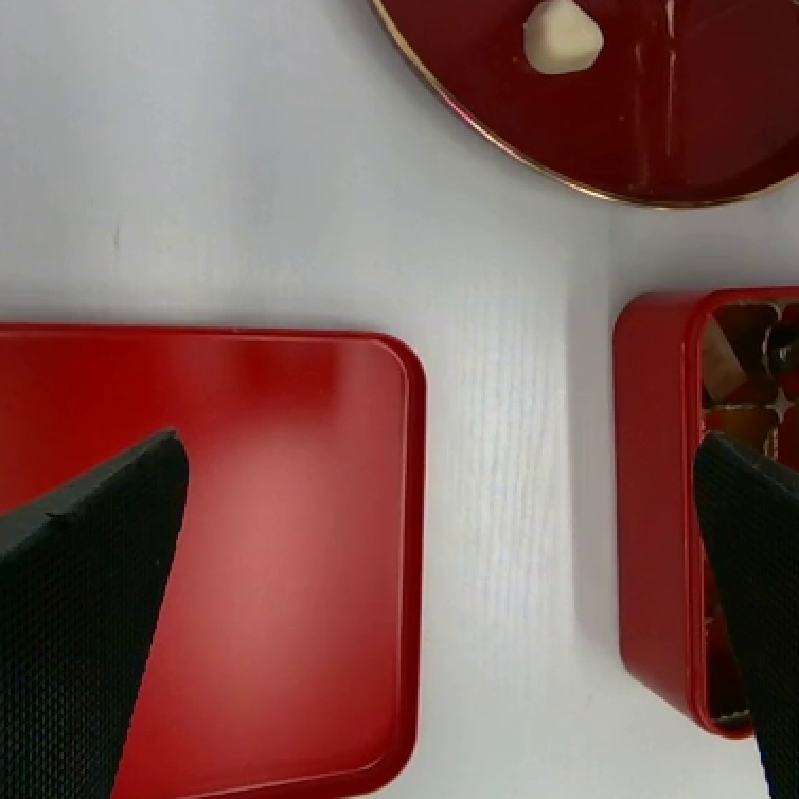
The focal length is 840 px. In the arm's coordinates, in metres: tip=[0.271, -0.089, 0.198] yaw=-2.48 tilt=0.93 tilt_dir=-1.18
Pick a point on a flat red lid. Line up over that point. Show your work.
Flat red lid: pixel (278, 558)
Going straight down, the gripper lands at: (281, 398)
Offset right in the picture ≈ -0.001 m
Offset up in the picture ≈ -0.063 m
Picture right, in the arm's axes = (cos(yaw), sin(yaw)) = (cos(-2.48), sin(-2.48)) = (-0.789, -0.614)
Picture up, in the arm's axes = (-sin(yaw), cos(yaw)) = (0.614, -0.789)
Move = offset right × picture right + offset up × picture up = -0.001 × (-0.789, -0.614) + (-0.063) × (0.614, -0.789) = (-0.038, 0.050) m
Goal = tip + move = (0.271, -0.089) + (-0.038, 0.050) = (0.233, -0.039) m
Length of the move = √((-0.038)² + 0.050²) = 0.063 m
Lined up before moving (within 0.02 m)? 0.063 ≥ 0.02, so no
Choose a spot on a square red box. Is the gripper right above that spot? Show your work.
Square red box: pixel (651, 475)
Going straight down, the gripper lands at: (281, 398)
Offset right in the picture ≈ 0.150 m
Offset up in the picture ≈ -0.035 m
Picture right, in the arm's axes = (cos(yaw), sin(yaw)) = (cos(-2.48), sin(-2.48)) = (-0.789, -0.614)
Picture up, in the arm's axes = (-sin(yaw), cos(yaw)) = (0.614, -0.789)
Move = offset right × picture right + offset up × picture up = 0.150 × (-0.789, -0.614) + (-0.035) × (0.614, -0.789) = (-0.140, -0.064) m
Goal = tip + move = (0.271, -0.089) + (-0.140, -0.064) = (0.131, -0.153) m
Length of the move = √((-0.140)² + (-0.064)²) = 0.154 m
Lined up (within 0.02 m)? 0.154 ≥ 0.02, so no
